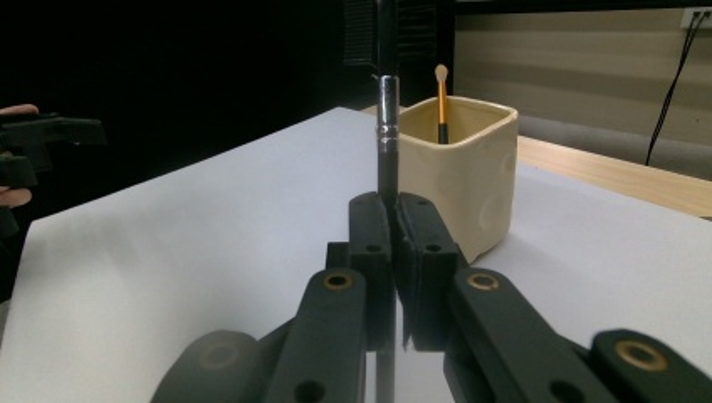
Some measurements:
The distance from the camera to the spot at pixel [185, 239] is 38.8cm.
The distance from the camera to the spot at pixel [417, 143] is 23.8cm.
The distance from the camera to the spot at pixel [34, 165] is 35.5cm.
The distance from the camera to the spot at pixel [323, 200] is 41.0cm.
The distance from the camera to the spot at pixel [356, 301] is 6.3cm.
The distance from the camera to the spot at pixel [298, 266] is 32.3cm.
